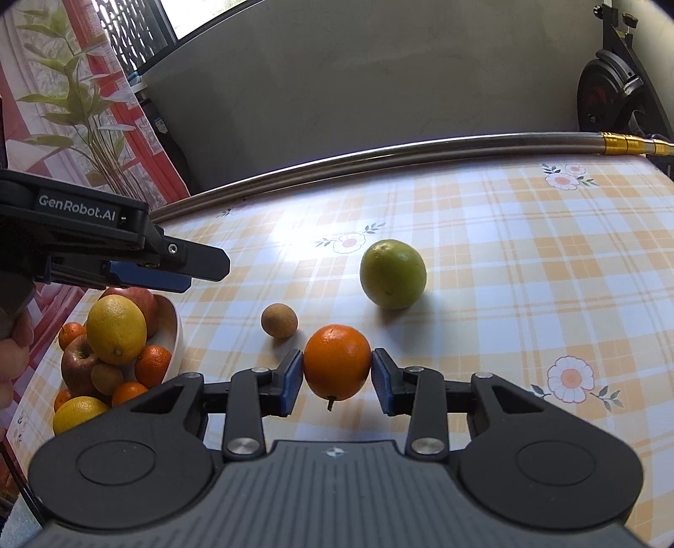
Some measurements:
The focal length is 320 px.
Q: Would the green round fruit go between two walls 7 centimeters apart? Write 1 for yes and 0 for no.
A: 1
Q: The orange near (153, 362) to the green round fruit near (391, 267), how far? Round it.
A: roughly 19 centimeters
